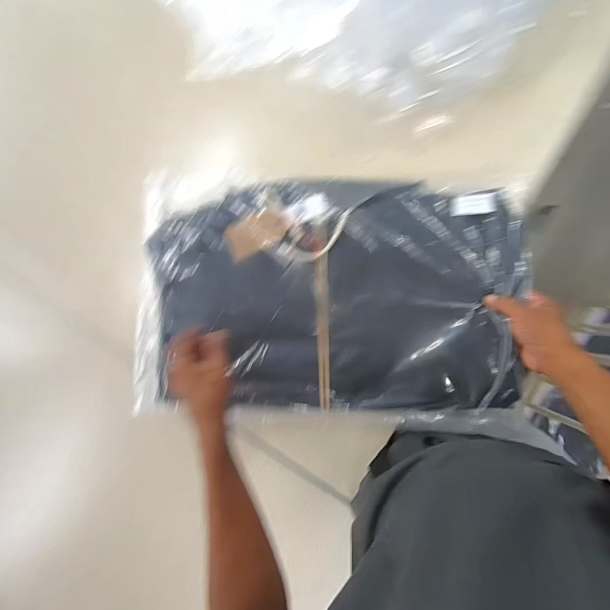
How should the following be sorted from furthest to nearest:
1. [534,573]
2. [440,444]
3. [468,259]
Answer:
[468,259]
[440,444]
[534,573]

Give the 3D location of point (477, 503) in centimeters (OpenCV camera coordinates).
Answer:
(15.2, 17.5, 27.1)

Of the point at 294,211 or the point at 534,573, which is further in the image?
the point at 294,211

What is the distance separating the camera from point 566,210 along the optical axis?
121.9 cm

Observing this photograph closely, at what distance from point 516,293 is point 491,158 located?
262 mm

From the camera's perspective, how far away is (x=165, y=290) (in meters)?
0.524

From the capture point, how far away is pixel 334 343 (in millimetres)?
496

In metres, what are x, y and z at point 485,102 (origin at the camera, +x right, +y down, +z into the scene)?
(0.298, -0.334, 0.509)

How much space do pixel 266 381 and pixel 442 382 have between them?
0.272 m

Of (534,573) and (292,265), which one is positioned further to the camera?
(292,265)

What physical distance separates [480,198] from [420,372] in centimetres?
27.4

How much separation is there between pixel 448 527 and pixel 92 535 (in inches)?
40.81

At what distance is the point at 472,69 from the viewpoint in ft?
1.614

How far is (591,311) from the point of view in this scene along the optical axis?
1.047 meters

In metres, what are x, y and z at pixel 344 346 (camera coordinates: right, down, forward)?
(0.063, 0.067, 0.493)

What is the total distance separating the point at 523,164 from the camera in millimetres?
524

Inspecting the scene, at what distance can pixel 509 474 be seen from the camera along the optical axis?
0.315m

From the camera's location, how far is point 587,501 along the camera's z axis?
0.307 metres

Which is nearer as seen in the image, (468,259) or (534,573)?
(534,573)

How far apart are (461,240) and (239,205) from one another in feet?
1.153

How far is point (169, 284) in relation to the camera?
522 millimetres

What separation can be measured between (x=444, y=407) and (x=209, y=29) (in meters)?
0.707

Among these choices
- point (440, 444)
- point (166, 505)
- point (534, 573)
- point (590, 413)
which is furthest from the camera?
point (166, 505)
